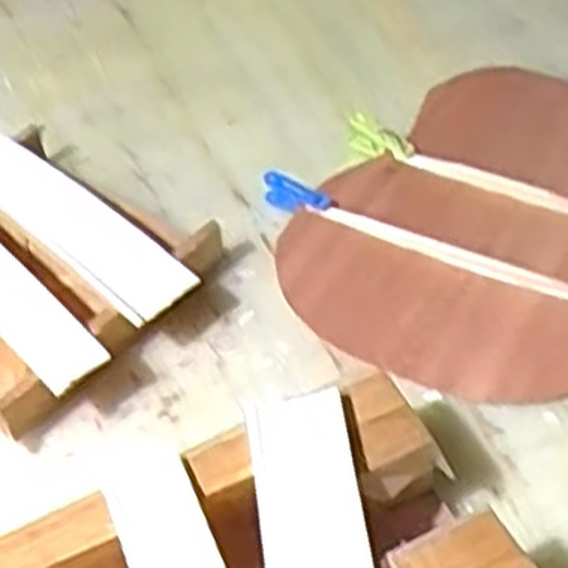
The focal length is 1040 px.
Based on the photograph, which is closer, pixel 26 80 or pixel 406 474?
pixel 406 474

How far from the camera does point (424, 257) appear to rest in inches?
28.68

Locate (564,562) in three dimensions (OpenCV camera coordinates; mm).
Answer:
(156, 155, 565)

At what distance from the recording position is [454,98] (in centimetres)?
81.9

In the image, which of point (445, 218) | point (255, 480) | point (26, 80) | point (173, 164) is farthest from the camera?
point (26, 80)

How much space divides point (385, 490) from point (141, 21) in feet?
1.83

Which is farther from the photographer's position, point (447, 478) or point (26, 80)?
point (26, 80)

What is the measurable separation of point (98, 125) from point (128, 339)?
23.6 centimetres

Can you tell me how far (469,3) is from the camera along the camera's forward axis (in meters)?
0.91

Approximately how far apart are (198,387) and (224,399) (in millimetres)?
19

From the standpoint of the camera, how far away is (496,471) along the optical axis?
615 mm

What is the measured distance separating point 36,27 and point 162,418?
19.31 inches

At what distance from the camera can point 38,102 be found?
93.4 centimetres

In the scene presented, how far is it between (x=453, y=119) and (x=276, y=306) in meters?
0.22

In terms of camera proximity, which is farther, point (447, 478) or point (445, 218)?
point (445, 218)

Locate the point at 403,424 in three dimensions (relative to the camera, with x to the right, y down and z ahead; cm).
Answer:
(6.6, 7.8, 56.9)

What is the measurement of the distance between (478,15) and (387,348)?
36.6 centimetres

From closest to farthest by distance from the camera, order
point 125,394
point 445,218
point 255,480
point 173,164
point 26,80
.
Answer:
point 255,480 → point 125,394 → point 445,218 → point 173,164 → point 26,80

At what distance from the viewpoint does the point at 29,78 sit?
919 mm

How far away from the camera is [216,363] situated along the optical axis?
27.19 inches

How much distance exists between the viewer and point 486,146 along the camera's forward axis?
31.07 inches

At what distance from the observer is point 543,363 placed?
2.161 ft

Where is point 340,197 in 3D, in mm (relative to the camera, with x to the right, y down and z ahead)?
(41, -63, 752)
